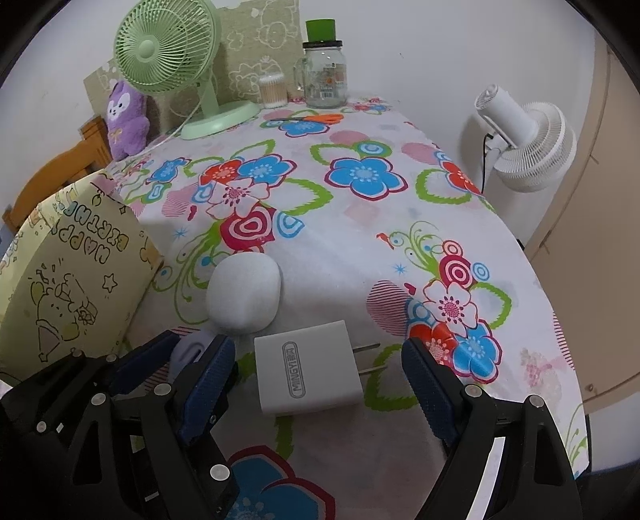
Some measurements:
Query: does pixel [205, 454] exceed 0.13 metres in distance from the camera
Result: no
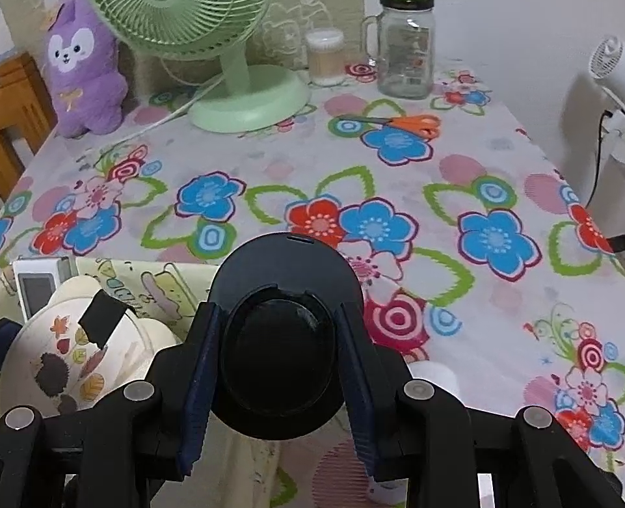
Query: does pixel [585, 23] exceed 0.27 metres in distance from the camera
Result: yes
